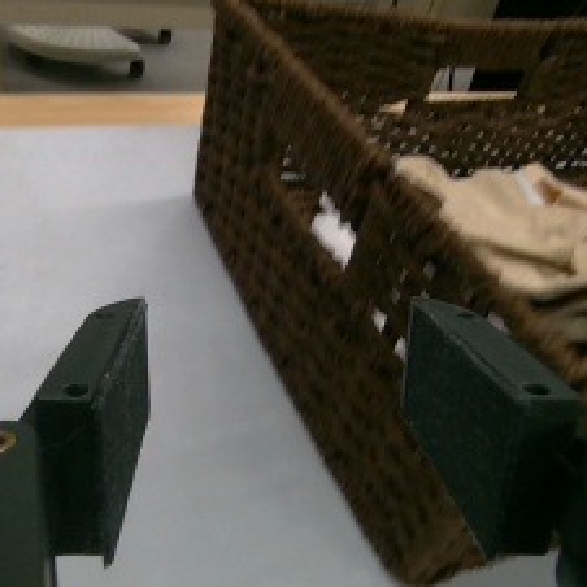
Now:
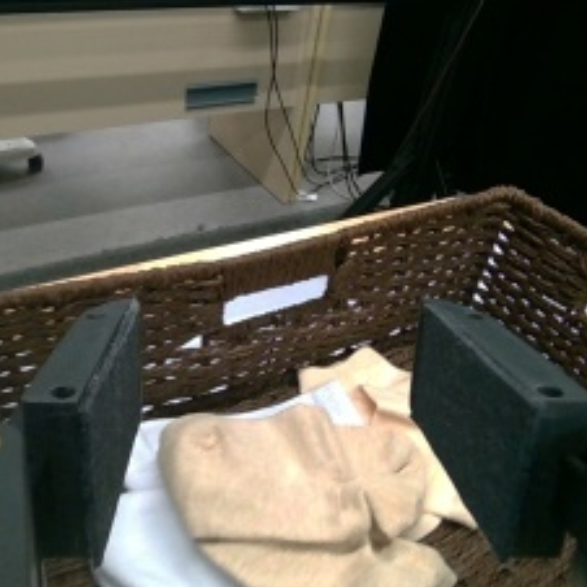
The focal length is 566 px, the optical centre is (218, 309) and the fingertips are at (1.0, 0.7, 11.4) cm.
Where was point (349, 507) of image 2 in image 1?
[554, 235]
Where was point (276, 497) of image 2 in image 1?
[487, 217]
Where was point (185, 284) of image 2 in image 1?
[412, 35]
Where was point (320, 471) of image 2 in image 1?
[519, 216]
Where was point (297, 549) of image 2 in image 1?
[510, 257]
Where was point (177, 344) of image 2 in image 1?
[386, 102]
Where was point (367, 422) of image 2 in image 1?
[549, 205]
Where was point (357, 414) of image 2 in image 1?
[539, 199]
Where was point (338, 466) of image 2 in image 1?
[535, 217]
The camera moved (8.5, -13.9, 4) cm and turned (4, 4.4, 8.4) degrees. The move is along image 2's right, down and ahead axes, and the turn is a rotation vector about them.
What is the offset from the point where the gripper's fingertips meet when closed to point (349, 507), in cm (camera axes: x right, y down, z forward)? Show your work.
In image 1: (554, 235)
Lens distortion: small
Without the rotation = (554, 235) rotated by (-4, -4.4, -8.4) degrees = (484, 234)
Shift in y = 234 − 507 = -273 px
Pixels from centre = 234 − 309 = -75 px
Depth = (focal length × move down − pixels from centre × move ahead) ÷ shift = (566 × (-13.9) − (-75) × 4) ÷ (-273) = (-7867.4 − (-300)) ÷ (-273) = -7567.4 ÷ (-273) = 27.7 cm
Right of the camera = (x − centre x) × depth ÷ focal length = (349 − 218) × 27.7 ÷ 566 = 6.4 cm
Down from the camera = (y − centre y) × depth ÷ focal length = (507 − 309) × 27.7 ÷ 566 = 9.7 cm
Offset = (right, down, depth) − fingertips = (6.4, 9.7, 27.7) − (1.0, 0.7, 11.4) = (5.4, 9.0, 16.3) cm
Between the fingers? no
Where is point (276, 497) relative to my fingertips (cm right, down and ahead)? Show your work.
In image 1: (487, 217)
Lens distortion: small
Without the rotation = (487, 217) rotated by (-4, -4.4, -8.4) degrees = (420, 226)
Shift in y = 226 − 497 = -271 px
Pixels from centre = 226 − 309 = -83 px
Depth = (focal length × move down − pixels from centre × move ahead) ÷ shift = (566 × (-13.9) − (-83) × 4) ÷ (-271) = (-7867.4 − (-332)) ÷ (-271) = -7535.4 ÷ (-271) = 27.8 cm
Right of the camera = (x − centre x) × depth ÷ focal length = (276 − 218) × 27.8 ÷ 566 = 2.8 cm
Down from the camera = (y − centre y) × depth ÷ focal length = (497 − 309) × 27.8 ÷ 566 = 9.2 cm
Offset = (right, down, depth) − fingertips = (2.8, 9.2, 27.8) − (1.0, 0.7, 11.4) = (1.8, 8.5, 16.4) cm
Between the fingers? no
